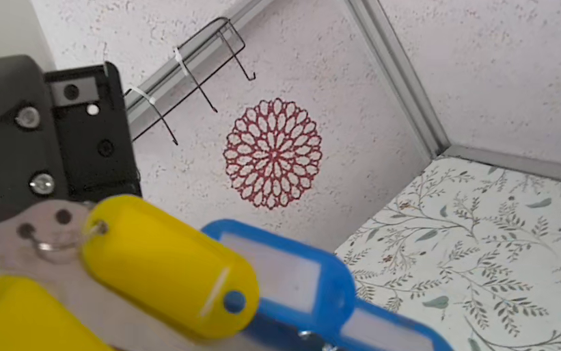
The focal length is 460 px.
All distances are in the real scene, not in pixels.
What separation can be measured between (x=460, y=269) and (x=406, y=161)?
11.67 inches

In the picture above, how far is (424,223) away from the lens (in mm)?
675

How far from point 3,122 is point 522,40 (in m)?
0.57

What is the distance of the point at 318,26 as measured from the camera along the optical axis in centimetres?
73.9

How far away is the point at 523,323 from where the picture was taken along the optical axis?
0.47 meters

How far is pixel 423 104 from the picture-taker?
0.80m

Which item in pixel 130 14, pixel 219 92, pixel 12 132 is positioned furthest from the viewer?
pixel 219 92

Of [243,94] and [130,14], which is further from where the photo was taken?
[243,94]

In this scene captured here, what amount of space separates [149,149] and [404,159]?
44.1cm

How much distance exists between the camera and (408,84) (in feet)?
2.58

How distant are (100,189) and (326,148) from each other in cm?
63.2

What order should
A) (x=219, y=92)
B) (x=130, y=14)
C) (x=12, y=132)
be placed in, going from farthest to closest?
1. (x=219, y=92)
2. (x=130, y=14)
3. (x=12, y=132)

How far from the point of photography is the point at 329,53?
75.5 cm

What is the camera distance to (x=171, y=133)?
0.65 m

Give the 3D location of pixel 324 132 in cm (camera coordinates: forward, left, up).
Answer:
(77.9, -6.9, 6.5)

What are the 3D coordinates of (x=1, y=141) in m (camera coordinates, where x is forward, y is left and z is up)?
(0.143, 0.093, 0.011)

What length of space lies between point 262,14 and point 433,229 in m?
0.38

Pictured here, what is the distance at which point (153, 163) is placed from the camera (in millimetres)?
684

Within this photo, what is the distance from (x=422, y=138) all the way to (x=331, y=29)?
0.789ft

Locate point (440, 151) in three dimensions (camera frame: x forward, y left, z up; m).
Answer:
(0.831, -0.270, 0.036)

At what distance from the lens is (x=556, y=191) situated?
1.908ft

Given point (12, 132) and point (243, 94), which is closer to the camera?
point (12, 132)

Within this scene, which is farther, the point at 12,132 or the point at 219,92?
the point at 219,92
